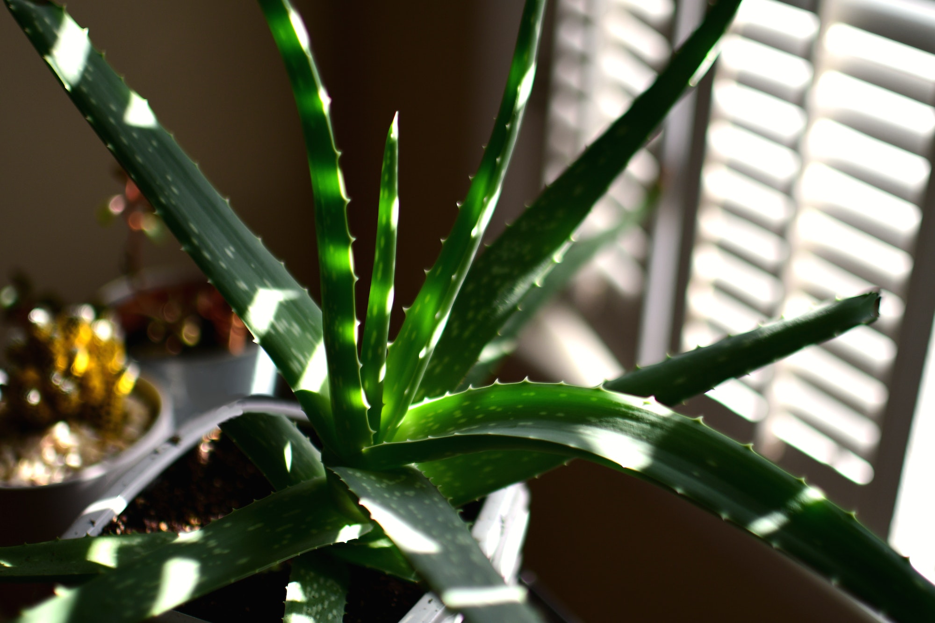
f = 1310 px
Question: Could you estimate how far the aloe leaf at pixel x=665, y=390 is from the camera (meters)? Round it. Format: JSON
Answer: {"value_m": 0.43}

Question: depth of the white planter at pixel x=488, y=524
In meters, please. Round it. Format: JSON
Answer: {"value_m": 0.45}

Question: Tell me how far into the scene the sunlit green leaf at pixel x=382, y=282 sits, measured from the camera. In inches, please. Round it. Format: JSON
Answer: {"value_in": 17}

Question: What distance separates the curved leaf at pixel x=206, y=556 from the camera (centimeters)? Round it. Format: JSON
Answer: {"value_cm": 39}

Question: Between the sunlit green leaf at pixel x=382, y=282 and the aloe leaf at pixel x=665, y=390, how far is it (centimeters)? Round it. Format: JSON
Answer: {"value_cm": 10}

